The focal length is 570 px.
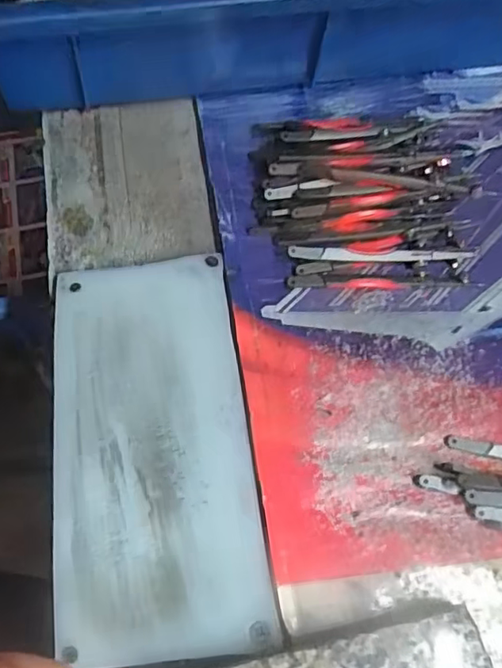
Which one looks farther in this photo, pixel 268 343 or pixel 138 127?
pixel 138 127

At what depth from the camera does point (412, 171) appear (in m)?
0.341

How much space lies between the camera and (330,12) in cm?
34.0

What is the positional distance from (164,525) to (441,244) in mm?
219

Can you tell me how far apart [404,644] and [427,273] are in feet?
0.638

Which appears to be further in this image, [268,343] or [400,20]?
[400,20]

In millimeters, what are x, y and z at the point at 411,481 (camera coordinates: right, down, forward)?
(76, 72, 277)

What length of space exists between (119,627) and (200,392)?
0.368 feet

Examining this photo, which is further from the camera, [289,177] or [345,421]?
[289,177]

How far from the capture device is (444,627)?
225 mm

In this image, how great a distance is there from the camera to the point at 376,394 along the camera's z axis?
0.970 feet

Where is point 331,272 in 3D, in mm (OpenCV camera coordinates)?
(43, -33, 326)

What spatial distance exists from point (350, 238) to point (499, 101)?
0.536 ft

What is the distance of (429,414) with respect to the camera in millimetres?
295

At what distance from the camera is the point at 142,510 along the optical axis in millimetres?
252

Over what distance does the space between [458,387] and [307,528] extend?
0.109m

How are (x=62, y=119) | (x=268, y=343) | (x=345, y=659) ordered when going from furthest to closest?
(x=62, y=119)
(x=268, y=343)
(x=345, y=659)

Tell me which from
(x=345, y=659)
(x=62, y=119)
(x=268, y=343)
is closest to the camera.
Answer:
(x=345, y=659)

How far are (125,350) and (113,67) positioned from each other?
0.183 m

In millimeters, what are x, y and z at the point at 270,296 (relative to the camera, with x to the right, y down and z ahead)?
(9, -20, 318)

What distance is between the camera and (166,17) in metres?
0.320

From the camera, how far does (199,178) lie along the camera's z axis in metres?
0.361

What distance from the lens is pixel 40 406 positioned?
0.877 meters
